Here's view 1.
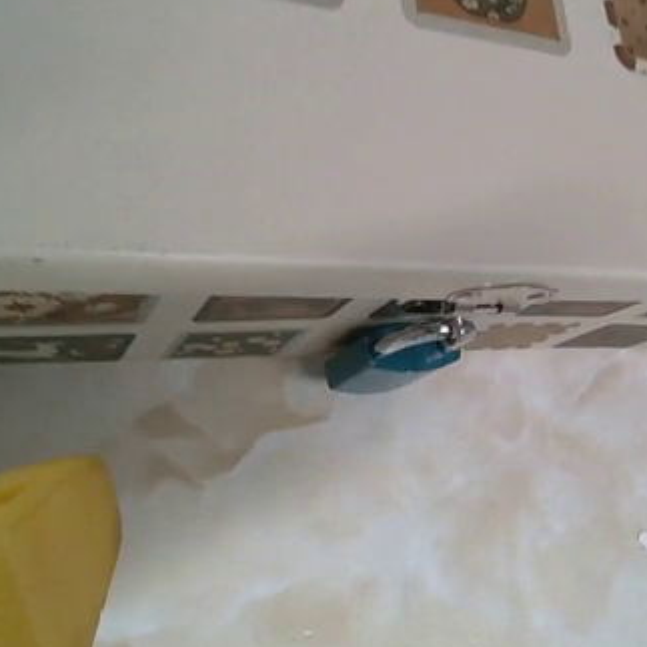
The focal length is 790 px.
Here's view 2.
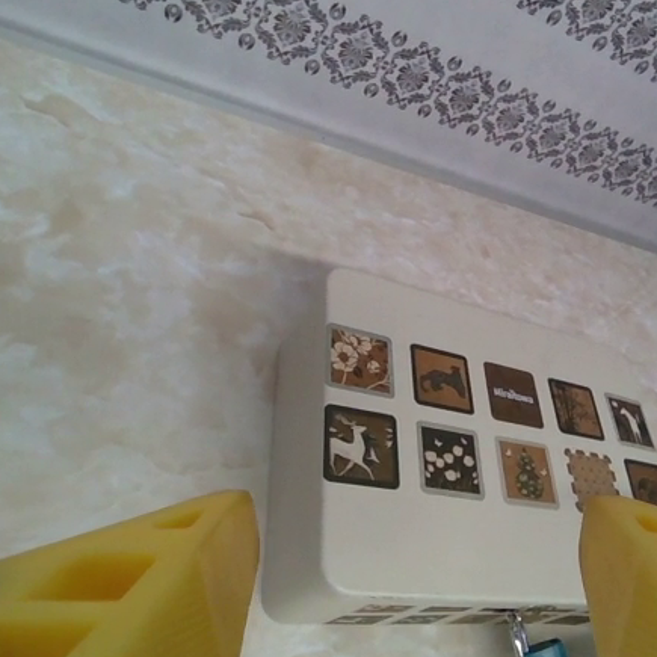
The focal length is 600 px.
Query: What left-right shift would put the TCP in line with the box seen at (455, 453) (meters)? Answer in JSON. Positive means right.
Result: {"right_m": 0.019}
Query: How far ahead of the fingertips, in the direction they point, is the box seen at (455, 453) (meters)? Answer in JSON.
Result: {"answer_m": 0.178}
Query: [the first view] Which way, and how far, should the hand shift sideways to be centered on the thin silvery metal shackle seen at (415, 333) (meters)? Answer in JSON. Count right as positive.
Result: {"right_m": -0.003}
